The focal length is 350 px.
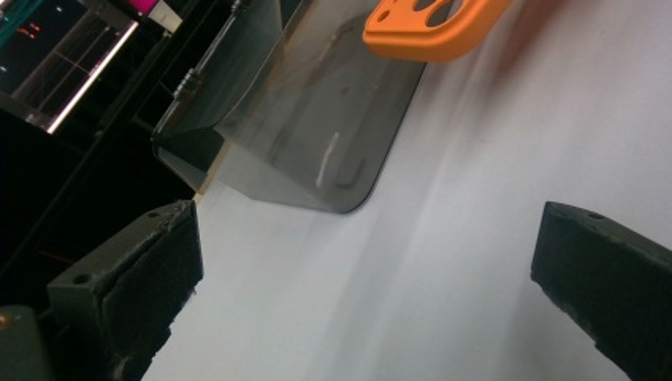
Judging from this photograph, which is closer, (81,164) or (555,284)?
(555,284)

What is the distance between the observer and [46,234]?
904 mm

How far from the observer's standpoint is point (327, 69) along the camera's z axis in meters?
0.187

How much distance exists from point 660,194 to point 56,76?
61.24 inches

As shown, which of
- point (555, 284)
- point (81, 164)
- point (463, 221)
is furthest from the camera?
point (81, 164)

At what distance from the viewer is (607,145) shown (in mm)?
141

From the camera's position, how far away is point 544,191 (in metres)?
0.149

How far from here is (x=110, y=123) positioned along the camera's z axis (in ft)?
3.126

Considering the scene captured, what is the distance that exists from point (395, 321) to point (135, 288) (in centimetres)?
13.1

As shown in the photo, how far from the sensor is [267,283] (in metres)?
0.249

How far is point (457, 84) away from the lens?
0.711 feet

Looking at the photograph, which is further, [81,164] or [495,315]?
[81,164]

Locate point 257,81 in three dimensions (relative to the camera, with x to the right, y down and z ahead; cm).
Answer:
(-3.7, -5.1, 16.0)

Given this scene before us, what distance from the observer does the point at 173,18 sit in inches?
43.73

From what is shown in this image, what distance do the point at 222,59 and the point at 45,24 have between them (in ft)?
4.231

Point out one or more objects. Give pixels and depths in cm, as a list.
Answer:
- case (431, 26): 14.4 cm
- bin (317, 119): 18.6 cm

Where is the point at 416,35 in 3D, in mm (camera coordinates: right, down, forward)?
(34, -66, 146)

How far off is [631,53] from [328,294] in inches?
7.51
